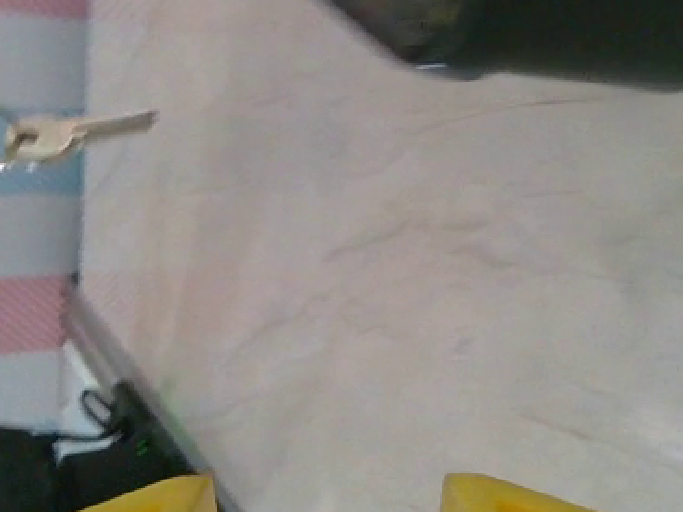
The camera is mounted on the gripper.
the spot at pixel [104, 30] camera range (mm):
600
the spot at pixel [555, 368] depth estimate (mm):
227
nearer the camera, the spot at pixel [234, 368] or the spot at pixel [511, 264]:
spot at pixel [511, 264]
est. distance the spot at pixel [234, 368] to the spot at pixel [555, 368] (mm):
233
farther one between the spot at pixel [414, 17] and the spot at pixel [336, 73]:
spot at pixel [336, 73]
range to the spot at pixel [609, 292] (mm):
209
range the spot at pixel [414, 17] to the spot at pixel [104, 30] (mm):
527
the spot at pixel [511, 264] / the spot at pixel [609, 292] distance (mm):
38
